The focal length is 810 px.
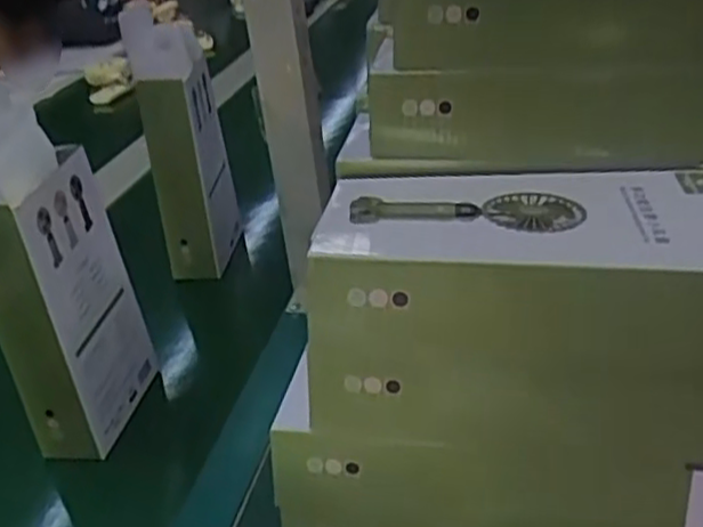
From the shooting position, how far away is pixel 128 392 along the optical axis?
61.2 centimetres

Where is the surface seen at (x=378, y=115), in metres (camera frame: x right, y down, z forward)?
(0.016, -0.087, 0.476)

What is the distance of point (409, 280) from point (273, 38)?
0.335 m

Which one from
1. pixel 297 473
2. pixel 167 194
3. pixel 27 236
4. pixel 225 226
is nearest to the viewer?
pixel 297 473

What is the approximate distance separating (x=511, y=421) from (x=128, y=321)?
347 mm

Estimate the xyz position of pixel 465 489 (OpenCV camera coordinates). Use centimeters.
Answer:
(5.7, 11.4, 40.7)

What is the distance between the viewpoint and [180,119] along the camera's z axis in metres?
0.707

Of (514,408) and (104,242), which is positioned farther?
(104,242)

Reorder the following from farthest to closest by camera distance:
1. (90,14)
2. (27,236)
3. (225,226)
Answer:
1. (90,14)
2. (225,226)
3. (27,236)

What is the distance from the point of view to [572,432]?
38.3 centimetres

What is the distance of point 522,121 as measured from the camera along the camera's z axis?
0.488m

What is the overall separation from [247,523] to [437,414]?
167 millimetres

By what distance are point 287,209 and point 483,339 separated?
0.358 meters

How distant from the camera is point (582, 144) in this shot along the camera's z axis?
514 mm

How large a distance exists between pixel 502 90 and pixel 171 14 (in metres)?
1.726

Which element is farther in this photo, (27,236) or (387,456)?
(27,236)

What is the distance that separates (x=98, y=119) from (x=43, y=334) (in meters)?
0.979

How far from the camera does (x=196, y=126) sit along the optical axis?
2.457 feet

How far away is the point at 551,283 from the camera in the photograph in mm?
337

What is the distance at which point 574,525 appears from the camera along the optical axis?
0.411m

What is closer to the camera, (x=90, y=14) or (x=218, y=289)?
(x=218, y=289)

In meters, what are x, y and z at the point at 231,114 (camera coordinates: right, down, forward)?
(-0.129, -0.159, 0.859)

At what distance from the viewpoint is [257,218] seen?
904mm
